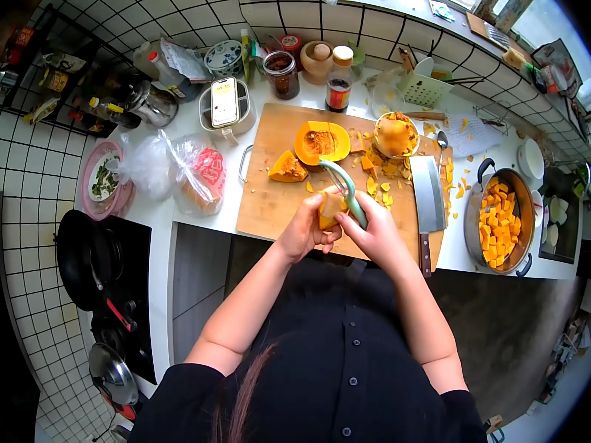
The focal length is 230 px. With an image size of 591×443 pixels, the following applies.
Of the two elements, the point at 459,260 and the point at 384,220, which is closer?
the point at 384,220

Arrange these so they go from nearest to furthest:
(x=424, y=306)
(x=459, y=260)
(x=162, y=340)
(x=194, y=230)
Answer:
(x=424, y=306)
(x=459, y=260)
(x=162, y=340)
(x=194, y=230)

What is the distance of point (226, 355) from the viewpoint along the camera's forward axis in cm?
29.9

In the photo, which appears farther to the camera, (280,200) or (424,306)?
(280,200)

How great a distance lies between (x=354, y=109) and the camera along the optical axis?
1.874 feet

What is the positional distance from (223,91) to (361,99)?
38.4 cm

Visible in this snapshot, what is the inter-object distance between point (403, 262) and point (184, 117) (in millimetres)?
718

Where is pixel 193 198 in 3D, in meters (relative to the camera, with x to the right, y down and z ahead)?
(-0.254, -0.057, 0.528)

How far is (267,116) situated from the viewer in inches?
22.16

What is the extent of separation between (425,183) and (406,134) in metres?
0.159

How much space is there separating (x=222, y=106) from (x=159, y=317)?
70.0 cm

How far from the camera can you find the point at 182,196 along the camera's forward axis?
522 mm

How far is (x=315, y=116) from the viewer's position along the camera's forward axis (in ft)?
1.807

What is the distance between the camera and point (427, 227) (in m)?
0.528

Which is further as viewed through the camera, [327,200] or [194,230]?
[194,230]

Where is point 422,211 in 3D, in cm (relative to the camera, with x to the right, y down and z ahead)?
(33.3, -2.7, 53.1)

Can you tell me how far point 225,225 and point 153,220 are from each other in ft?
0.885

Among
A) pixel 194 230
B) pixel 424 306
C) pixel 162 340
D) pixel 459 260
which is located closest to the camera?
pixel 424 306

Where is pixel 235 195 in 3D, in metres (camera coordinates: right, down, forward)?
(-0.162, -0.070, 0.598)

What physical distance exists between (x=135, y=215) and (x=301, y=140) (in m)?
0.594

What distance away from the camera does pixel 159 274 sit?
631 mm

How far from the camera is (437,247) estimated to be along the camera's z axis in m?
0.530

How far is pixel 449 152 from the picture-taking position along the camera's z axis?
523 millimetres
